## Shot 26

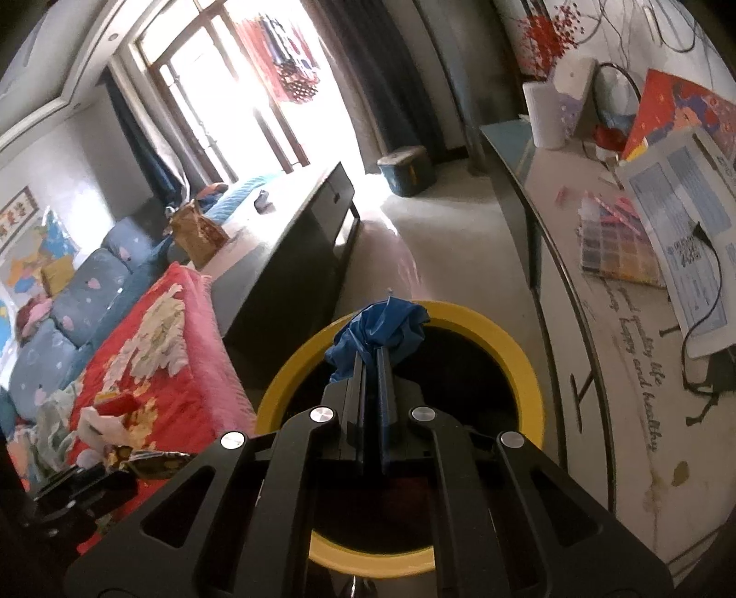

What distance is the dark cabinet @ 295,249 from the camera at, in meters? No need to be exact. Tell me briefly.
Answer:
I'd estimate 0.93 meters.
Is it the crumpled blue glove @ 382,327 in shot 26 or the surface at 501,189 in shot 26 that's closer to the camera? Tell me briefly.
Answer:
That's the crumpled blue glove @ 382,327 in shot 26.
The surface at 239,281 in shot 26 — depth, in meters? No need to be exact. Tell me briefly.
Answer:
0.76 meters.
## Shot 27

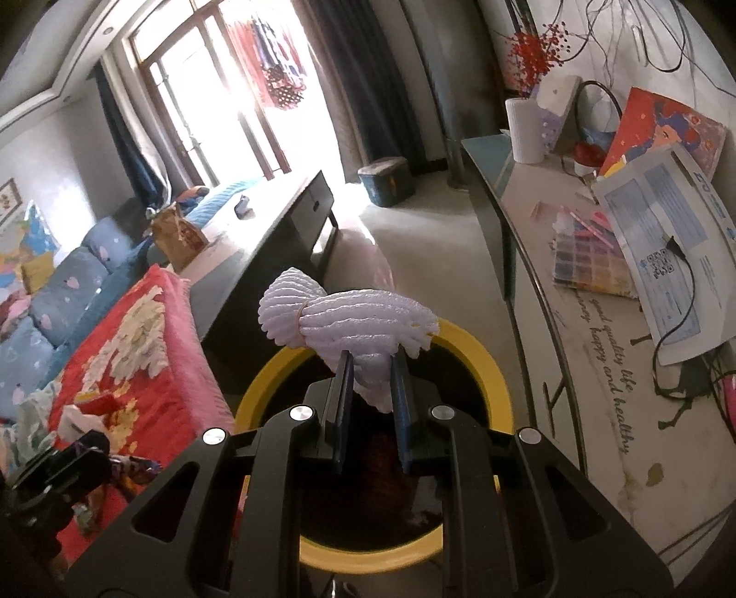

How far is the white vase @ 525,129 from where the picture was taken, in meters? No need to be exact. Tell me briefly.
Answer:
0.61 meters from the camera.
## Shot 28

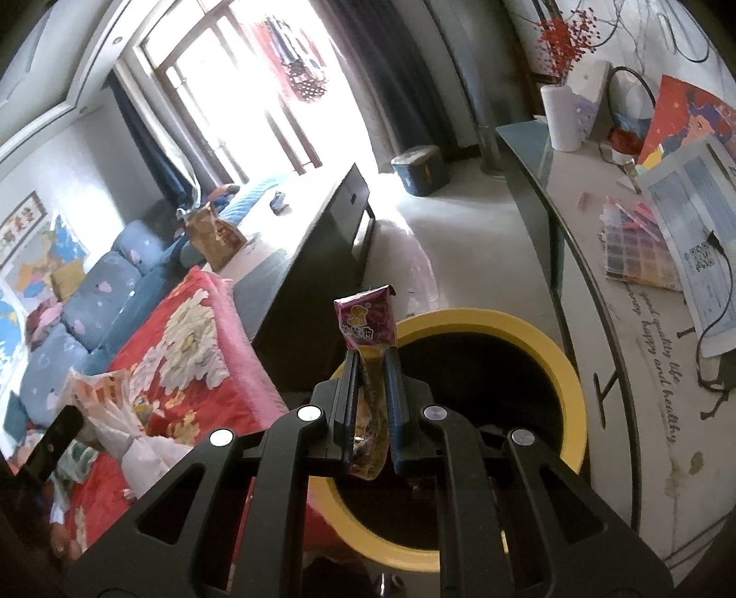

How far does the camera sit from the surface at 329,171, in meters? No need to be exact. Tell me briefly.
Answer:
About 1.44 meters from the camera.
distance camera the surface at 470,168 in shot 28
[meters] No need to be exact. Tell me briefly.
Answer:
Its depth is about 1.70 meters.
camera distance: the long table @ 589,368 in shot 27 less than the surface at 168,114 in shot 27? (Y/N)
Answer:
Y.
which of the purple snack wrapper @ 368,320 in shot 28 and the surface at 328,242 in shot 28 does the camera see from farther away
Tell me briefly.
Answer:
I'd go with the surface at 328,242 in shot 28.
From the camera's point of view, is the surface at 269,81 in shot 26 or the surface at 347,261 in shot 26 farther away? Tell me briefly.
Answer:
The more distant is the surface at 269,81 in shot 26.
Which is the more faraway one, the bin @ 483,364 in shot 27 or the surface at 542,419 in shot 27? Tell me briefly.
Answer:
The surface at 542,419 in shot 27, by depth.
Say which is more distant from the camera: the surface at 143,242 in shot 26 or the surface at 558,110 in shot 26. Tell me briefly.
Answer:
Probably the surface at 143,242 in shot 26.
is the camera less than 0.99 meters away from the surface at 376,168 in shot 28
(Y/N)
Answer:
N.
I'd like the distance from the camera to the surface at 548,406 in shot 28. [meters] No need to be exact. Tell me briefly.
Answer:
0.22 meters from the camera.
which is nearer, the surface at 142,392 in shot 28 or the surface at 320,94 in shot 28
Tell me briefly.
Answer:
Should be the surface at 142,392 in shot 28.
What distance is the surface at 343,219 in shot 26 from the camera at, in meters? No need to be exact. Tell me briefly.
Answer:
Maybe 1.43 meters.
